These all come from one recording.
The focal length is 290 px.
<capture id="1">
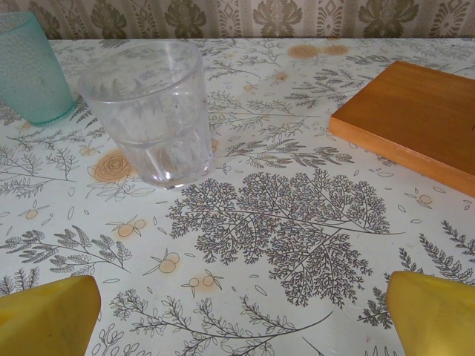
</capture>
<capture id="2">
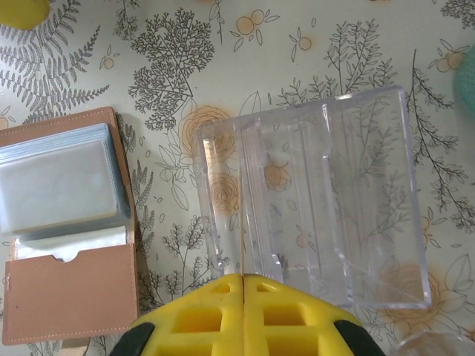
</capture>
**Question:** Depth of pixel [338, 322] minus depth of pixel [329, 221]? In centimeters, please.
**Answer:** Around -13.4 cm.

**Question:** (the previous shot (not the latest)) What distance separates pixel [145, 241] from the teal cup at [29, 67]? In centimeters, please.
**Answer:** Around 21.6 cm.

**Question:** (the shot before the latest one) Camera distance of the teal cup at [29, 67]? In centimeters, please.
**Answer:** Around 27.7 cm.

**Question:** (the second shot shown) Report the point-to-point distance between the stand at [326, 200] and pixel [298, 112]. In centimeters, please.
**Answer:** Around 6.2 cm.

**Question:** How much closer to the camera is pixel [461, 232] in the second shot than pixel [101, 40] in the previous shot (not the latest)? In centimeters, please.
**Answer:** 29.9 cm.

